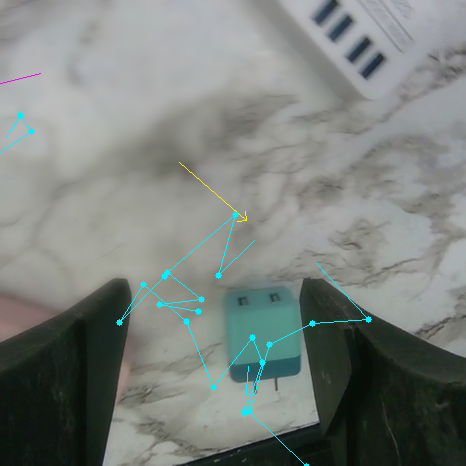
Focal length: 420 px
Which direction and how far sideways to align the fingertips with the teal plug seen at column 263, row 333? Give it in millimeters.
22 to the right
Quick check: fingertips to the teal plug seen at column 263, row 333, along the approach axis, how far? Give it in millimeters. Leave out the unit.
23
